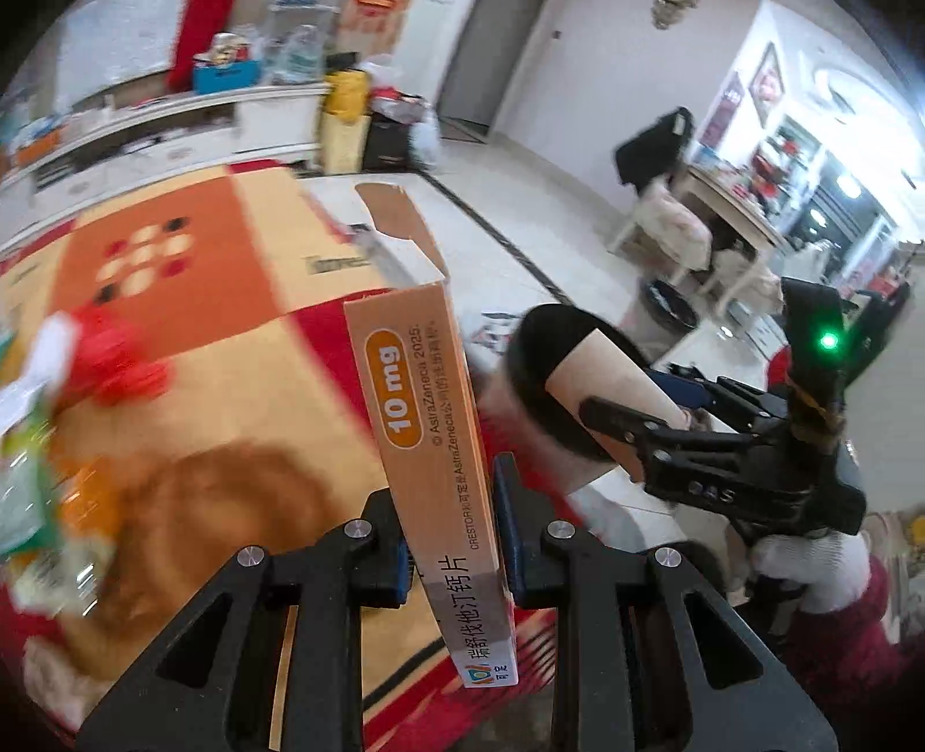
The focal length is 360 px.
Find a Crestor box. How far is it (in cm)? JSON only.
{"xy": [409, 356], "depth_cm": 6.1}
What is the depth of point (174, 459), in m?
0.164
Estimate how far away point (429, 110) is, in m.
1.533
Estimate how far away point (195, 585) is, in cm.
12.7
